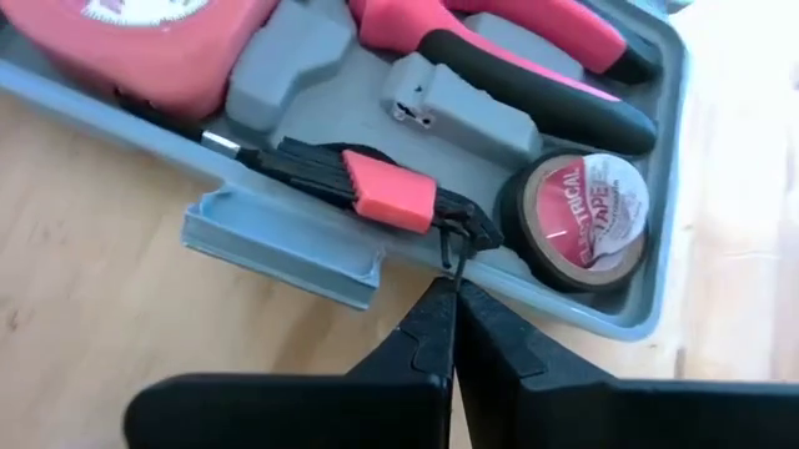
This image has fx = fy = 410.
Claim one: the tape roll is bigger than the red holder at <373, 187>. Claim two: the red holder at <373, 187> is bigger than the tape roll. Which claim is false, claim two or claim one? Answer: claim two
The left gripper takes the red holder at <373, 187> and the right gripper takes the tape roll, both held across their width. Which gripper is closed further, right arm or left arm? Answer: left arm
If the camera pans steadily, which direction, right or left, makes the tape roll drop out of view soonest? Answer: left
